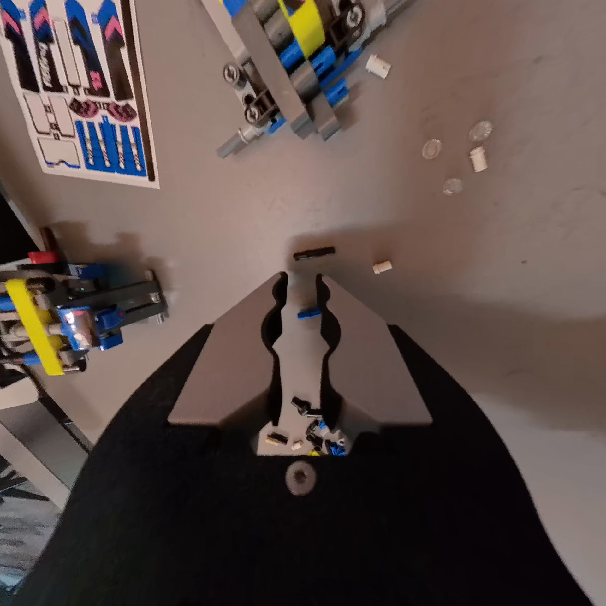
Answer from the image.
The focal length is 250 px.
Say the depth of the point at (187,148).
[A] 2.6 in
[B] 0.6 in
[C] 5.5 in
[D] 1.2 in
C
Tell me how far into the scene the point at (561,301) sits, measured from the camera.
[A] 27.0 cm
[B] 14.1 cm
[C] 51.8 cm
B
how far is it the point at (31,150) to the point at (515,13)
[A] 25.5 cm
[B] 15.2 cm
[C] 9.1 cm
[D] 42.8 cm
A
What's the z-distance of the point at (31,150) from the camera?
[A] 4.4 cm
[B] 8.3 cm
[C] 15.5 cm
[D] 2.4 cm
C
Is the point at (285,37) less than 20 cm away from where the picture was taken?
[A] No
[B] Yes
B
